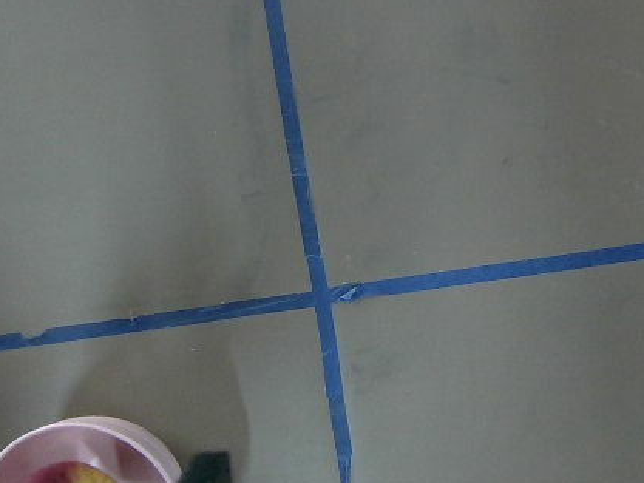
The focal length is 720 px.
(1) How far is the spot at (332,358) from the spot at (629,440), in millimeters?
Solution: Just about 188 mm.
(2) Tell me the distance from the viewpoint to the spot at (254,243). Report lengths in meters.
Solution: Close to 0.442 m.
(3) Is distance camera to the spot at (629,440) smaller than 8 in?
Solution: No
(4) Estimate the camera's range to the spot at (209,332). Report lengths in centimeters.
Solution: Roughly 45.3 cm.
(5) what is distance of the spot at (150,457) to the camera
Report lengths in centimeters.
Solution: Estimated at 42.2 cm.
